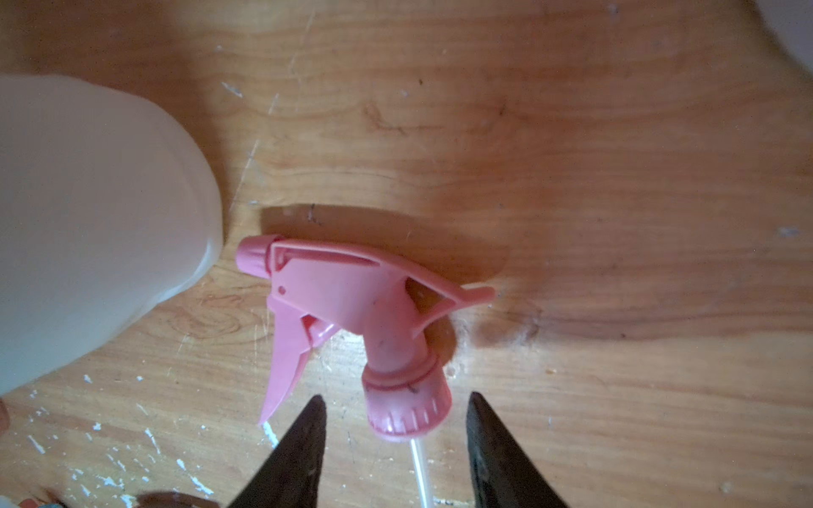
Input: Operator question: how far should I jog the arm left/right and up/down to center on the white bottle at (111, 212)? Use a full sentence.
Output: The in-plane displacement between the gripper axis and the white bottle at (111, 212) amounts to 81 mm left and 61 mm up.
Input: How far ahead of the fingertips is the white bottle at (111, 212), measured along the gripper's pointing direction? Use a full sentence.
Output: Counting only the direction the gripper points, the white bottle at (111, 212) is ahead of the jaw tips by 12 mm.
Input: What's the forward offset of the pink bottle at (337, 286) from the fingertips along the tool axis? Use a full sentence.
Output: To be level with the pink bottle at (337, 286), the gripper must still advance 20 mm.
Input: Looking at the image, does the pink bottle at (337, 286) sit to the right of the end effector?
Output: No
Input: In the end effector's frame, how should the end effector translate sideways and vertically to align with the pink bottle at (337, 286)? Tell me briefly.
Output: Shift 22 mm left and 32 mm up.
